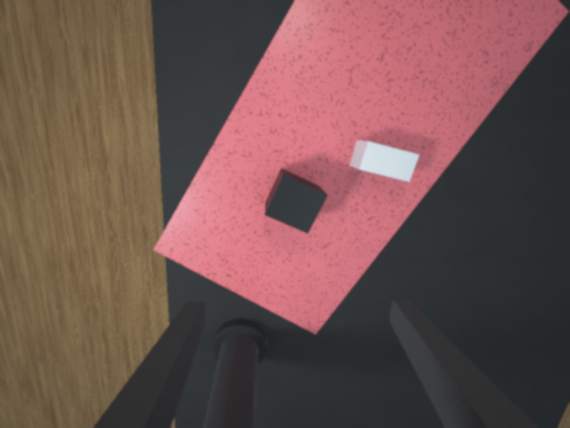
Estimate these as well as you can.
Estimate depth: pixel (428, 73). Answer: It's 37.0 cm away.
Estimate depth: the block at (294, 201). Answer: It's 33.9 cm away.
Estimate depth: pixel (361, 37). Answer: It's 35.3 cm away.
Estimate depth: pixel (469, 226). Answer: It's 43.7 cm away.
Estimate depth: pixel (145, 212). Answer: It's 107.8 cm away.
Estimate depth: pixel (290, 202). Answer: It's 34.0 cm away.
